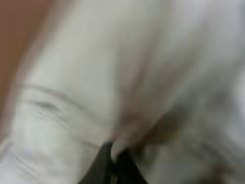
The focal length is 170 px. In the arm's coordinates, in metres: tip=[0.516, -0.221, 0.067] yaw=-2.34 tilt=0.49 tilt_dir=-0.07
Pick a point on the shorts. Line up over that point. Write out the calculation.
Shorts: at (104, 76)
Going straight down, the gripper lands at: (138, 120)
Offset right in the image ≈ -0.036 m
Offset up in the image ≈ 0.043 m
Image right, in the arm's axes = (cos(yaw), sin(yaw)) = (cos(-2.34), sin(-2.34)) = (-0.696, -0.718)
Image up, in the arm's axes = (-sin(yaw), cos(yaw)) = (0.718, -0.696)
Move = offset right * image right + offset up * image up = -0.036 * (-0.696, -0.718) + 0.043 * (0.718, -0.696) = (0.056, -0.004) m
New position = tip + move = (0.516, -0.221) + (0.056, -0.004) = (0.572, -0.225) m
Length of the move = sqrt(0.056^2 + (-0.004)^2) = 0.056 m
Lined up before the move (within 0.02 m)? 0.056 >= 0.02, so no
